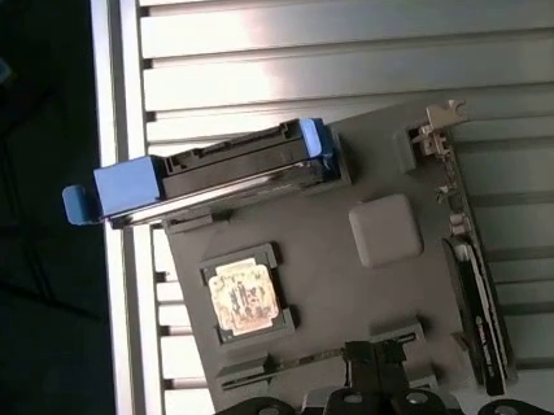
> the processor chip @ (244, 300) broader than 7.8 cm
nope
